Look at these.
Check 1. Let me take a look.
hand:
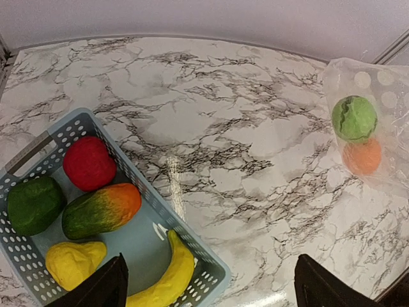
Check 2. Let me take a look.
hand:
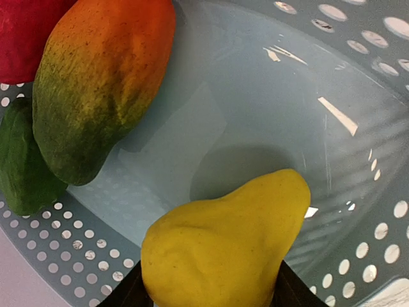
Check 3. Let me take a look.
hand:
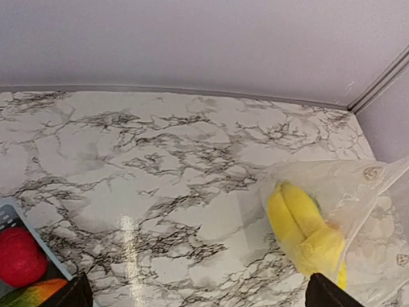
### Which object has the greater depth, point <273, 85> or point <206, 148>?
Point <273, 85>.

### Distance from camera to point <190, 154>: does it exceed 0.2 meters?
Yes.

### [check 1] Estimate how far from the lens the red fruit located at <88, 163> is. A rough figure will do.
About 0.24 meters.

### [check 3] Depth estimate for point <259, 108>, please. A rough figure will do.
About 0.62 meters.

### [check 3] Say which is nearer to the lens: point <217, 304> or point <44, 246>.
Point <44, 246>.

